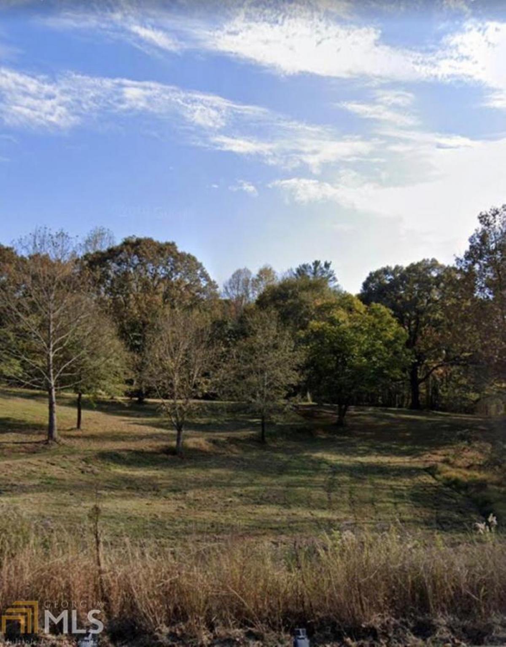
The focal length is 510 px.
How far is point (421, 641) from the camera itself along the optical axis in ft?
10.1

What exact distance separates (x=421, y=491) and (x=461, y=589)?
1072cm

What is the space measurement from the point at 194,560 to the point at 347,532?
1399mm

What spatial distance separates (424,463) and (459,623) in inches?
634

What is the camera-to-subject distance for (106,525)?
812 centimetres

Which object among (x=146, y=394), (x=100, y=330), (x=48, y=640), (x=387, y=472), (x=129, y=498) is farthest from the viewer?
(x=146, y=394)

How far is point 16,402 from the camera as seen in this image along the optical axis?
25.8 metres

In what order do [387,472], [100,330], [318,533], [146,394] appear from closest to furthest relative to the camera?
[318,533]
[387,472]
[100,330]
[146,394]

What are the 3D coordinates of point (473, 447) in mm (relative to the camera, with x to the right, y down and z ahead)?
(8819, 4988, 20281)

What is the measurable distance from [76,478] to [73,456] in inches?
92.1

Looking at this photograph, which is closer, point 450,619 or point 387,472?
point 450,619

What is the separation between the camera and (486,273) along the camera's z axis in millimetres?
20609

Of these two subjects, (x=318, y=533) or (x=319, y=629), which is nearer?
(x=319, y=629)

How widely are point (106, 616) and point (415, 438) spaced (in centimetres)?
2366

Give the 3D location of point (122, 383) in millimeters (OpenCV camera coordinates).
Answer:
(-5508, 2544, 21453)

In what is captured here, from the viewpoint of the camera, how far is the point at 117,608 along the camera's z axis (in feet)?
11.1

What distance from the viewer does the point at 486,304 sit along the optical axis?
19.4 meters

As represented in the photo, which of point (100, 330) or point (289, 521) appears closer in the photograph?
point (289, 521)

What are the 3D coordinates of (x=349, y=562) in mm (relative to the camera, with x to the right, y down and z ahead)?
(692, 1711, 3623)

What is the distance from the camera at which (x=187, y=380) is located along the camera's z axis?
18344 millimetres

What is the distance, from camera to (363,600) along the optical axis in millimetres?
3346

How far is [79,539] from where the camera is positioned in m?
4.86

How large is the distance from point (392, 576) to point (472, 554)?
2.74 ft
